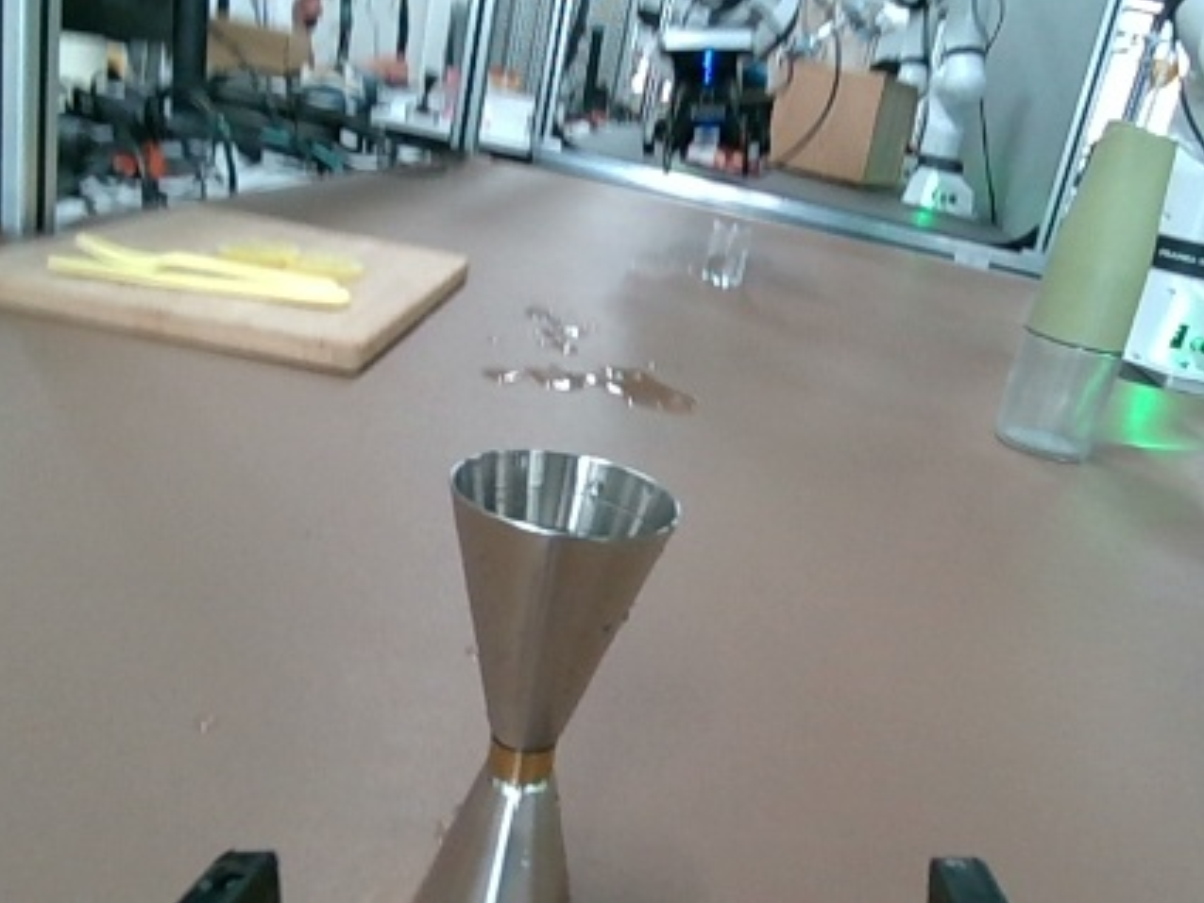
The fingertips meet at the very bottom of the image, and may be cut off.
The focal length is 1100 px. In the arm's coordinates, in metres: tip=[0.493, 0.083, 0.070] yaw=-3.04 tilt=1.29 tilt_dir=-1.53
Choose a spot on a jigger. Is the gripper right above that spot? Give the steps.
Jigger: pixel (502, 901)
Going straight down, the gripper lands: below the image
Gap right in the image: about -0.016 m
Gap up in the image: about 0.062 m
Image right, in the arm's axes = (cos(yaw), sin(yaw)) = (cos(-3.04), sin(-3.04)) = (-0.995, -0.101)
Image up, in the arm's axes = (-sin(yaw), cos(yaw)) = (0.101, -0.995)
Move = gap right * image right + gap up * image up = -0.016 * (-0.995, -0.101) + 0.062 * (0.101, -0.995) = (0.022, -0.060) m
Goal = tip + move = (0.493, 0.083) + (0.022, -0.060) = (0.515, 0.023) m
Length of the move = sqrt(0.022^2 + (-0.060)^2) = 0.064 m
Lined up (within 0.02 m)? 0.064 >= 0.02, so no
